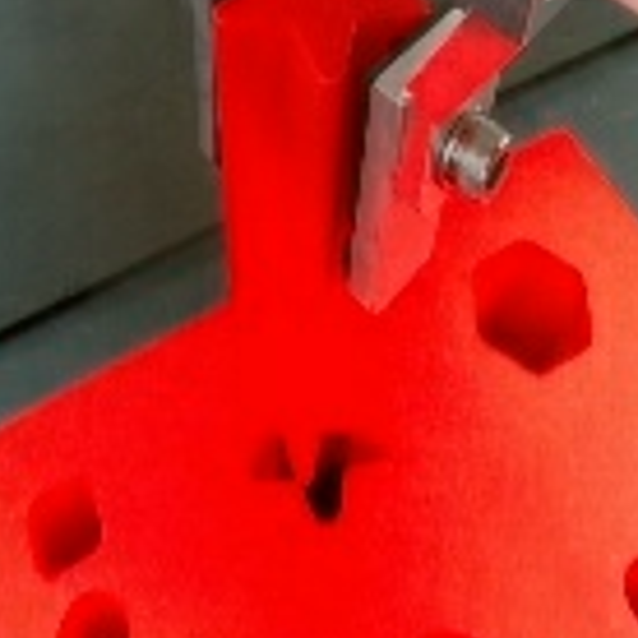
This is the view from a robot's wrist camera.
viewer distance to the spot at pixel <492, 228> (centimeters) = 23.0
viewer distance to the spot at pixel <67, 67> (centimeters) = 26.1
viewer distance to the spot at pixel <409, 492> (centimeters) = 19.1
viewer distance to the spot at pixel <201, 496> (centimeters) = 19.0
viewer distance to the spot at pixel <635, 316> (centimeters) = 21.5
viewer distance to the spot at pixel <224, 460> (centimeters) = 19.5
